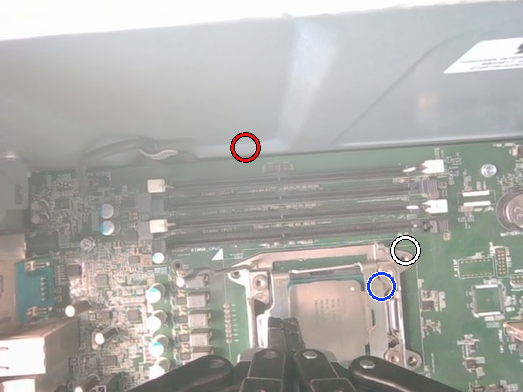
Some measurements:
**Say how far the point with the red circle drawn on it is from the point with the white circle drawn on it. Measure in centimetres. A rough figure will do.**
11

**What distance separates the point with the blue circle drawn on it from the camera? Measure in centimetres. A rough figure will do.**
17

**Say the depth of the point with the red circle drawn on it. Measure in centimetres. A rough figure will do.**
17

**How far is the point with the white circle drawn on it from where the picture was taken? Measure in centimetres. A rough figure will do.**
18

